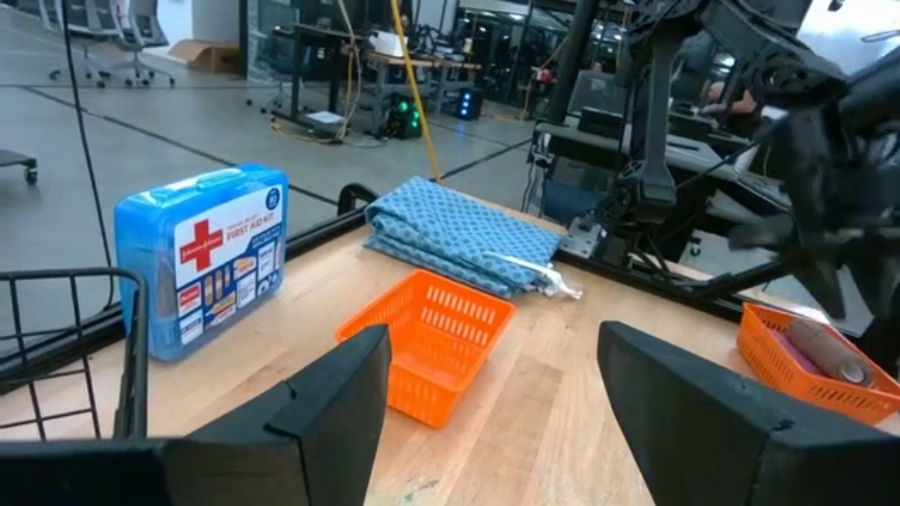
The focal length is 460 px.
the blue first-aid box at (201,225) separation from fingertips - 31.6cm.
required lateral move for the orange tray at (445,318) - Left.
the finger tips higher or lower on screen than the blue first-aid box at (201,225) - Lower.
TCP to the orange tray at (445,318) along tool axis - 33.7cm.
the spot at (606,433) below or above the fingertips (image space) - Below.
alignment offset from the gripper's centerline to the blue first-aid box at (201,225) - 20.4cm to the left and 4.0cm down.
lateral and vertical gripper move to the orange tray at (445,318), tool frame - 2.1cm to the left and 17.0cm down.
